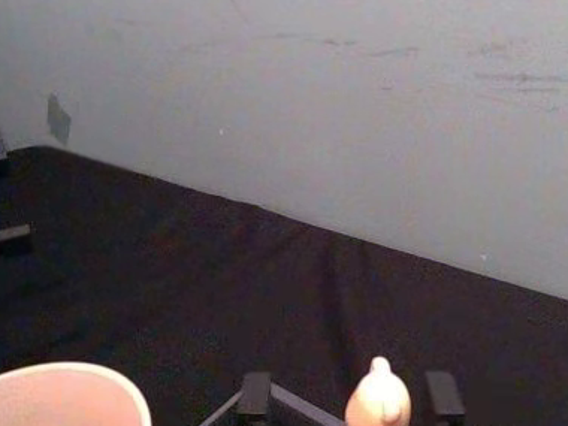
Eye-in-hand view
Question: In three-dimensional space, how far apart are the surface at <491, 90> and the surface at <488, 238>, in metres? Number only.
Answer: 0.118

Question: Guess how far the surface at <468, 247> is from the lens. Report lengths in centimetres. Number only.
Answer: 46.6

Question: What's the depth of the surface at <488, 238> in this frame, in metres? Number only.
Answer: 0.450

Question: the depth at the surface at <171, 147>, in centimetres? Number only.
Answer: 68.0

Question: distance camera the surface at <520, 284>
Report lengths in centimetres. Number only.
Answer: 44.8

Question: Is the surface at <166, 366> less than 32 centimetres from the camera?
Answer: No

